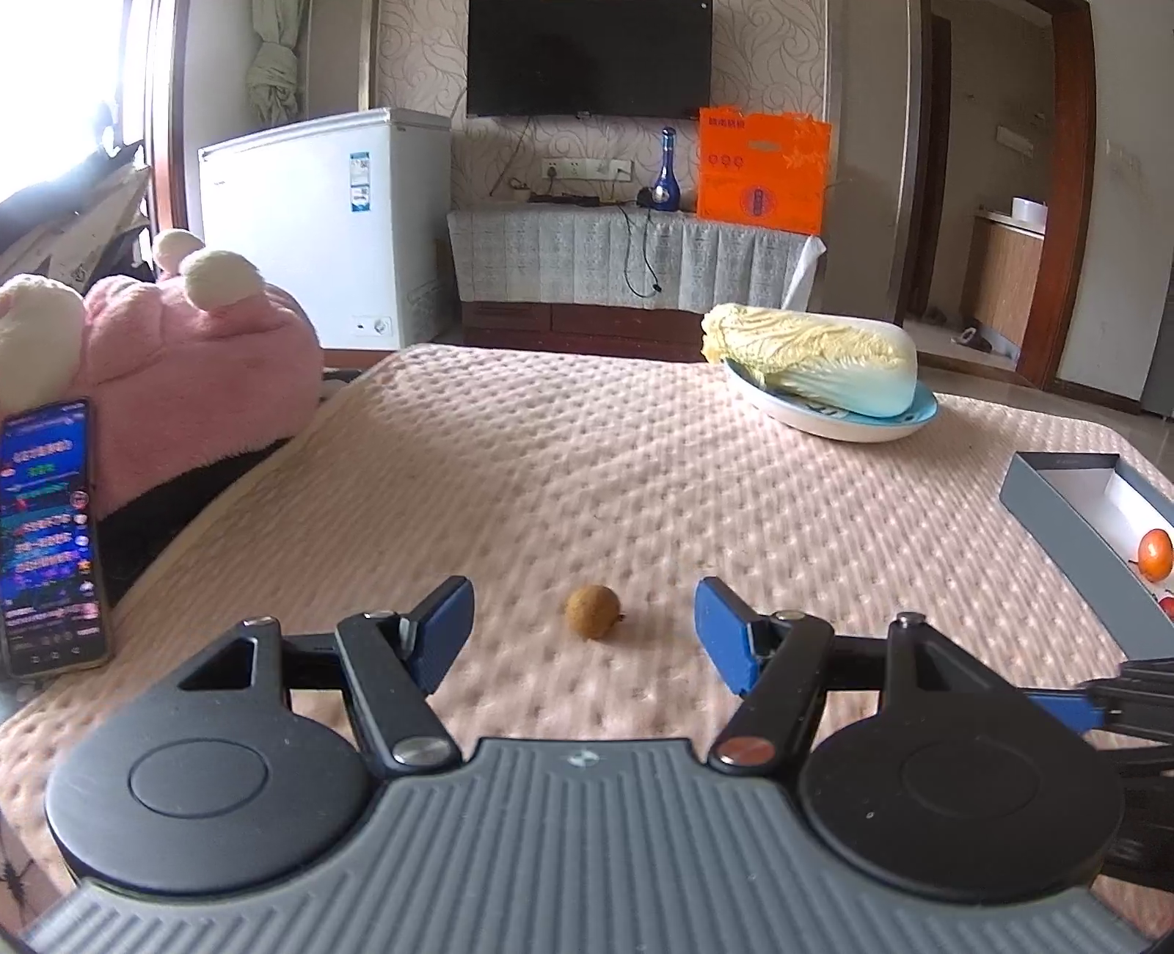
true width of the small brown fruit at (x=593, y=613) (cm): 2.6
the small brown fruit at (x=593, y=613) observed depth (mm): 234
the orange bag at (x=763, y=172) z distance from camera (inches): 58.0
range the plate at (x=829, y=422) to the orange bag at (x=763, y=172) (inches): 56.5
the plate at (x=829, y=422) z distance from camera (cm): 38.8
